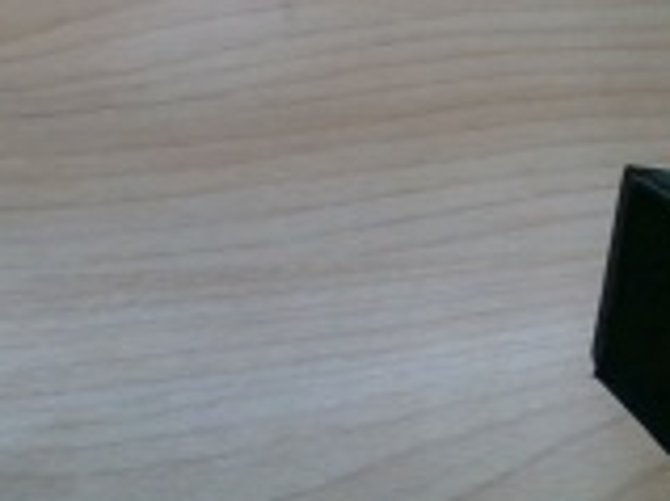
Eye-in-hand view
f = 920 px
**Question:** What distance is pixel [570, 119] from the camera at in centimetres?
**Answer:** roughly 18.3 cm

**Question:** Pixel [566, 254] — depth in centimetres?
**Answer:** roughly 16.8 cm

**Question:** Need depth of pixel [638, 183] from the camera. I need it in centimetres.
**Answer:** roughly 9.7 cm

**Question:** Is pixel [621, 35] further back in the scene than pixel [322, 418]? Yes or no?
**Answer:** yes

